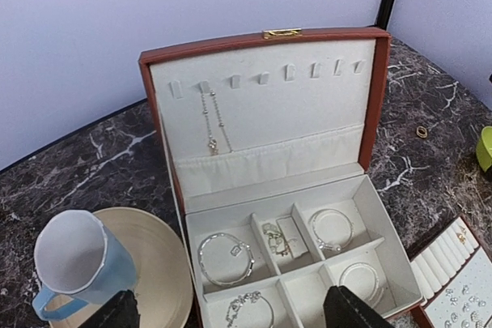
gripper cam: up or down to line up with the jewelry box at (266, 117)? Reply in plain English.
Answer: Up.
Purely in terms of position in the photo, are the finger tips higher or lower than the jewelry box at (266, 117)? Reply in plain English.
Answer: The finger tips are lower in the photo.
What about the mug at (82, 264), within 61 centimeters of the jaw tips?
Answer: Yes.
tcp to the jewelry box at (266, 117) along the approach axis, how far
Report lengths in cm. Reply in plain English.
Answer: The jewelry box at (266, 117): 19.7 centimeters.
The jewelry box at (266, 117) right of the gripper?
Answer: Yes.
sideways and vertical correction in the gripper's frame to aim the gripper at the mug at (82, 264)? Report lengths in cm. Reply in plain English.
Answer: Shift 16.6 centimeters left and 13.4 centimeters down.
